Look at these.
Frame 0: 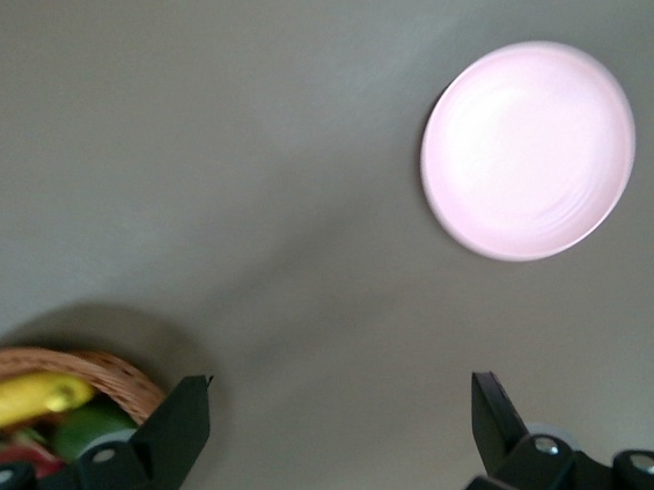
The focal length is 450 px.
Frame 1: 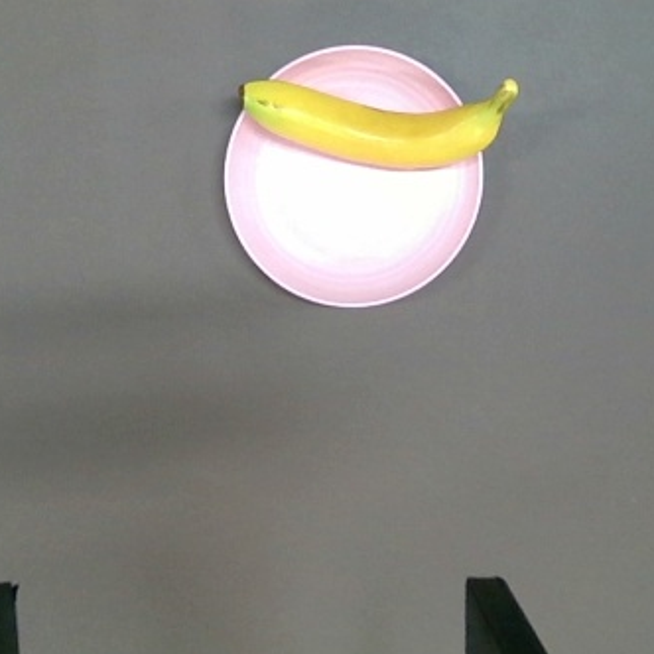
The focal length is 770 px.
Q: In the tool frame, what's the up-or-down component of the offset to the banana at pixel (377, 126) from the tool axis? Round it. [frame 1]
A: 0.15 m up.
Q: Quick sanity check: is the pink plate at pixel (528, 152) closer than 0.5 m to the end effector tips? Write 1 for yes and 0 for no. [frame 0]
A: 1
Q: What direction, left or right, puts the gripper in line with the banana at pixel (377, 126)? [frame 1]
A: Right.
